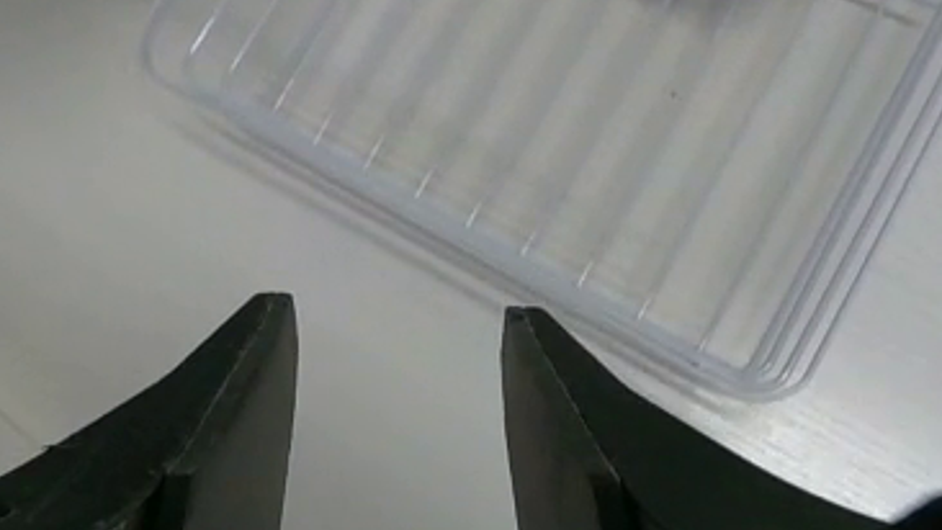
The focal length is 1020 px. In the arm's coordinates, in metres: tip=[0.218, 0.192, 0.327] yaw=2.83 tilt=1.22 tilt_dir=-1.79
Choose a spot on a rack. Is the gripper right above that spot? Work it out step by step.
Rack: pixel (461, 1)
Spot straight below the gripper: (583, 476)
Error right in the image ≈ -0.047 m
Error up in the image ≈ 0.241 m
Image right, in the arm's axes = (cos(yaw), sin(yaw)) = (cos(2.83), sin(2.83)) = (-0.952, 0.307)
Image up, in the arm's axes = (-sin(yaw), cos(yaw)) = (-0.307, -0.952)
Move = error right × image right + error up × image up = -0.047 × (-0.952, 0.307) + 0.241 × (-0.307, -0.952) = (-0.029, -0.244) m
Goal = tip + move = (0.218, 0.192) + (-0.029, -0.244) = (0.189, -0.052) m
Distance to move = √((-0.029)² + (-0.244)²) = 0.246 m
Lined up (within 0.02 m)? 0.246 ≥ 0.02, so no
